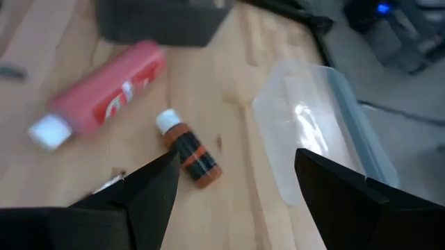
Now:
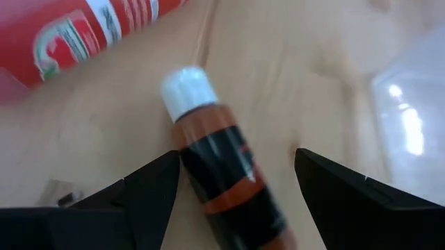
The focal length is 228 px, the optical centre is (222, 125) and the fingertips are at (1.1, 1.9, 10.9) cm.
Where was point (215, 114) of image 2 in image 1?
[181, 127]
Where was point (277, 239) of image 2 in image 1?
[212, 169]
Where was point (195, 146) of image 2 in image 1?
[175, 141]
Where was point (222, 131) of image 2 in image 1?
[186, 134]
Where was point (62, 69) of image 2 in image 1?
[111, 116]
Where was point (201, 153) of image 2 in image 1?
[178, 144]
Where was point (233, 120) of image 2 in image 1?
[191, 128]
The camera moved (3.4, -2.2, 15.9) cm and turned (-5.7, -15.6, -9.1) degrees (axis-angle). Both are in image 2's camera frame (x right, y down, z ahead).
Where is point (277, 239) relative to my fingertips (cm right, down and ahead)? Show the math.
Match in image 1: (212, 169)
Lens distortion: small
Without the rotation = (212, 169) rotated by (5.7, 15.6, 9.1) degrees = (269, 149)
Disparity in y = 149 - 239 = -90 px
Pixels from centre = 149 - 125 = 24 px
Depth = (focal length · move down - pixels from centre · move ahead) / disparity = (228 · (-2.2) - 24 · 15.9) / (-90) = (-501.6 - 381.6) / (-90) = -883.2 / (-90) = 9.8 cm
Right of the camera = (x - centre x) · depth / focal length = (277 - 222) · 9.8 / 228 = 2.4 cm
Down from the camera = (y - centre y) · depth / focal length = (239 - 125) · 9.8 / 228 = 4.9 cm
From the fingertips = (right, down, depth) - fingertips = (2.4, 4.9, 9.8) - (1.1, 1.9, 10.9) = (1.3, 3.0, -1.1) cm
Between the fingers? no
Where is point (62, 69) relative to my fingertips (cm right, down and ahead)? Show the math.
Match in image 1: (111, 116)
Lens distortion: small
Without the rotation = (111, 116) rotated by (5.7, 15.6, 9.1) degrees = (184, 83)
Disparity in x = 184 - 62 = 122 px
Pixels from centre = 184 - 222 = -38 px
Depth = (focal length · move right - pixels from centre · move ahead) / disparity = (228 · 3.4 - (-38) · 15.9) / 122 = (775.2 - (-604.2)) / 122 = 1379.4 / 122 = 11.3 cm
Right of the camera ≈ -8.1 cm
Down from the camera ≈ -2.8 cm
From the fingertips = (right, down, depth) - fingertips = (-8.1, -2.8, 11.3) - (1.1, 1.9, 10.9) = (-9.2, -4.7, 0.4) cm
Between the fingers? no
